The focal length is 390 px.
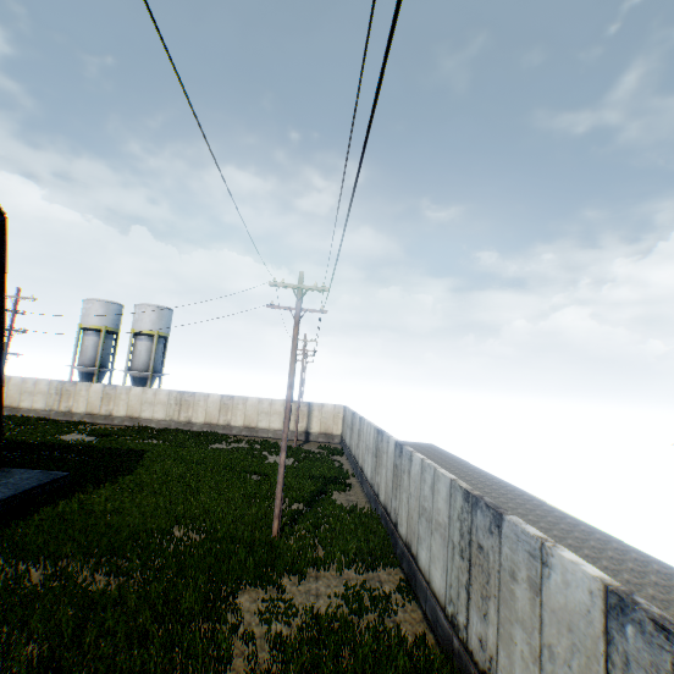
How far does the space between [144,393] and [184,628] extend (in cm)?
3255

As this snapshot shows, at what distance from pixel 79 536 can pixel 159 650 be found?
21.0 feet

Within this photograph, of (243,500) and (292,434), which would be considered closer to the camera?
(243,500)

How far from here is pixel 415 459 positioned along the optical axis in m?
12.4

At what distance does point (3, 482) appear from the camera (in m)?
15.6

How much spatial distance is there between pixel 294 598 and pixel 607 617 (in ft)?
27.4

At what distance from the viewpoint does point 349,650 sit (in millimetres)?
8767

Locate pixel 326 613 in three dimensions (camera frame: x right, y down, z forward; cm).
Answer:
(-26, 676, 962)

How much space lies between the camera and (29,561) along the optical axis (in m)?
11.0

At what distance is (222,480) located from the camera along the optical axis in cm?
2036

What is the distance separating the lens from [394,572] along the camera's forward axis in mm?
12687

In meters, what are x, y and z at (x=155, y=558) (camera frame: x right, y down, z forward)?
(-5.51, 6.74, 11.88)

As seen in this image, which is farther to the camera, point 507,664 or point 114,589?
point 114,589

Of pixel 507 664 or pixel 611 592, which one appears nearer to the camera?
pixel 611 592

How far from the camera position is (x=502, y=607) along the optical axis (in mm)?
6672

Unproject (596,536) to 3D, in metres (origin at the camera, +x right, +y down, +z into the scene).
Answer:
(11.79, 9.10, 18.05)

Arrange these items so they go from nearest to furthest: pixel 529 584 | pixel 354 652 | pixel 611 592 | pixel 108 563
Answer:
pixel 611 592, pixel 529 584, pixel 354 652, pixel 108 563

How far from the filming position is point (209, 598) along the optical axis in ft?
32.9

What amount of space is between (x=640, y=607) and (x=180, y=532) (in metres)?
13.5

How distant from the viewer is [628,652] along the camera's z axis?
4185mm

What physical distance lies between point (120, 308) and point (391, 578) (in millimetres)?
43707

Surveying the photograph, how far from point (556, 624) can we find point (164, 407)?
37.3 m

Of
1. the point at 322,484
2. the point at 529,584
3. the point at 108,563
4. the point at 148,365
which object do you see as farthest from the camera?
the point at 148,365
